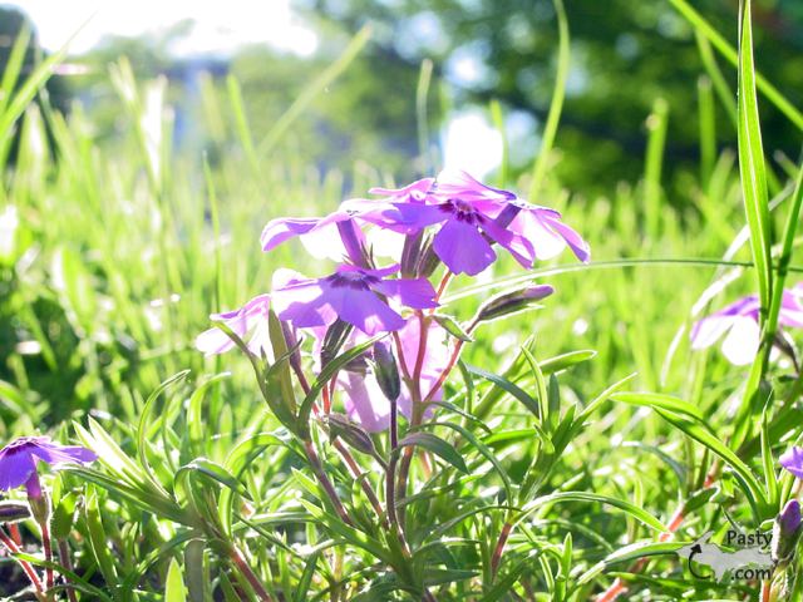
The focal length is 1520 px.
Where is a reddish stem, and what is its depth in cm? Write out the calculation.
Location: (326, 482)
Opposite edges: (304, 442), (349, 526)
Size in the image = √((349 − 304)² + (526 − 442)²) = 95 px
Actual size ≈ 1.2 cm
Depth = focal length × actual size / size in the image = 1520 × 1.2 / 95 = 19.2 cm
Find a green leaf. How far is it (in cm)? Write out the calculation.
Location: (594, 498)
Opposite edges: (525, 506), (663, 523)
Size in the image = √((663 − 525)² + (523 − 506)²) = 139 px
Actual size ≈ 1.8 cm
Depth = focal length × actual size / size in the image = 1520 × 1.8 / 139 = 19.7 cm
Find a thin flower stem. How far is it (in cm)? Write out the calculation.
Location: (393, 479)
Opposite edges: (392, 400), (405, 554)
Size in the image = √((405 − 392)² + (554 − 400)²) = 155 px
Actual size ≈ 1.9 cm
Depth = focal length × actual size / size in the image = 1520 × 1.9 / 155 = 18.6 cm
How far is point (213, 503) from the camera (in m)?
0.201
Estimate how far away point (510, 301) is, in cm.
19.7
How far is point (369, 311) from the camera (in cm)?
17.3
